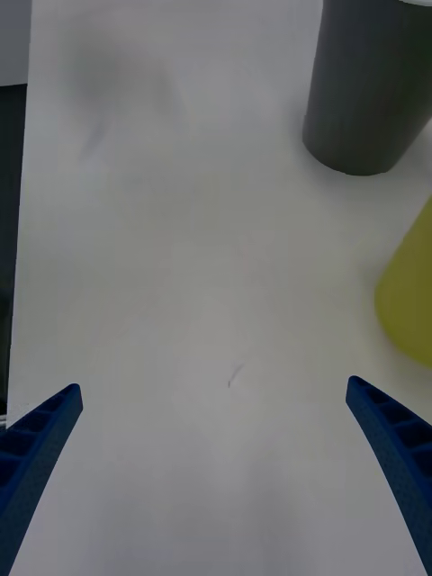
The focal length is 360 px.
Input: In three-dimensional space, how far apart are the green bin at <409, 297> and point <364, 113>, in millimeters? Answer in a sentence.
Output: I get 237mm.
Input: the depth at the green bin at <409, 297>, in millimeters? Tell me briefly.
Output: Somewhere near 350mm.
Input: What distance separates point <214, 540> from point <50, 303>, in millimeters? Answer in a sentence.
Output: It comes to 293mm.
